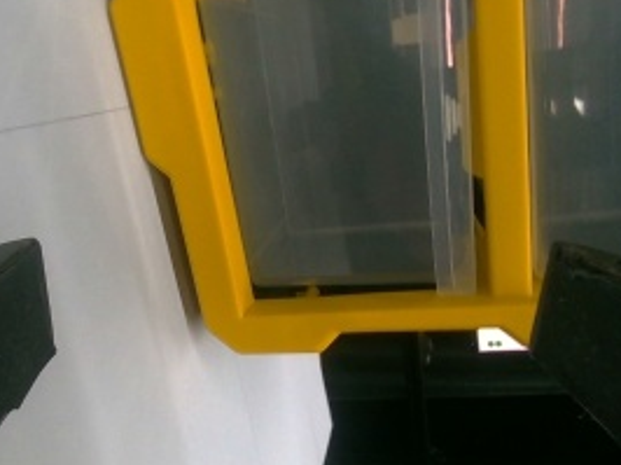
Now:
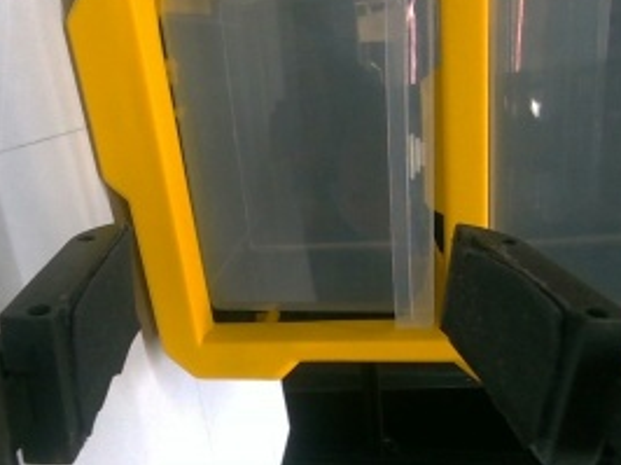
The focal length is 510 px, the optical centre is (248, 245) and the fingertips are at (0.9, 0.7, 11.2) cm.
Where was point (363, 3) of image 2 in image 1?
out of view
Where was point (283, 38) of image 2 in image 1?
[316, 22]
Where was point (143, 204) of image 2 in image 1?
[184, 181]
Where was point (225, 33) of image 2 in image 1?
[259, 21]
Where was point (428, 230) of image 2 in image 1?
[467, 203]
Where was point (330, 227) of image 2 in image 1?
[367, 211]
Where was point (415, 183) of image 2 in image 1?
[452, 146]
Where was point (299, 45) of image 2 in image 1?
[332, 34]
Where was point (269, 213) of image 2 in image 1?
[307, 192]
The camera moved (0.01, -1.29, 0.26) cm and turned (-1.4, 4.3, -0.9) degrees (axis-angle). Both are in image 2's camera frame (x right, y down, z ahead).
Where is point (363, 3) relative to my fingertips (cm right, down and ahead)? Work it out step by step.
Match in image 1: out of view, so can't triangulate
Depth ≈ 13.8 cm
Right of the camera = (x - centre x) × depth / focal length = (363 - 248) × 13.8 / 510 = 3.1 cm
Down from the camera = (y - centre y) × depth / focal length = (3 - 245) × 13.8 / 510 = -6.5 cm
Offset = (right, down, depth) - fingertips = (3.1, -6.5, 13.8) - (0.9, 0.7, 11.2) = (2.2, -7.2, 2.6) cm
Would closing now pinch that exact spot? no
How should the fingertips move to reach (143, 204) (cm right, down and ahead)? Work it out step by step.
Match in image 1: (184, 181)
Lens distortion: small
Corrected for the turn = (184, 181) rotated by (1.4, -4.3, 0.9) degrees = (146, 166)
Shift in y = 166 - 204 = -38 px
Pixels from centre = 166 - 245 = -79 px
Depth = (focal length × move down - pixels from centre × move ahead) / shift = (510 × (-1.29) - (-79) × 0.26) / (-38) = (-657.9 - (-20.54)) / (-38) = -637.36 / (-38) = 16.8 cm
Right of the camera = (x - centre x) × depth / focal length = (143 - 248) × 16.8 / 510 = -3.5 cm
Down from the camera = (y - centre y) × depth / focal length = (204 - 245) × 16.8 / 510 = -1.4 cm
Offset = (right, down, depth) - fingertips = (-3.5, -1.4, 16.8) - (0.9, 0.7, 11.2) = (-4.4, -2.1, 5.6) cm
Would closing now pinch that exact spot? no
